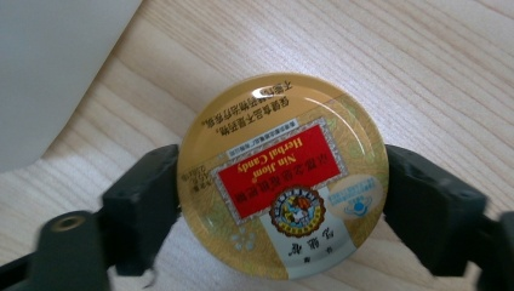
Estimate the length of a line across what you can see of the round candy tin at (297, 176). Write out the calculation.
True size ≈ 6.2 cm
Edges: (178, 176), (387, 176)
Size in the image = 387 − 178 = 209 px
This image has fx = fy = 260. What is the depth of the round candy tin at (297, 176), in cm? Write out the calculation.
Depth = focal length × true size ÷ size in the image = 260 × 6.2 ÷ 209 = 7.7 cm
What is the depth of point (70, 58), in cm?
8.4
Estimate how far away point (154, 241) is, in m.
0.072
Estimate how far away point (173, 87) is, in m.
0.105
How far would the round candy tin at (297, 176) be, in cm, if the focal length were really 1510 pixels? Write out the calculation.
Depth = focal length × true size ÷ size in the image = 1510 × 6.2 ÷ 209 = 44.8 cm
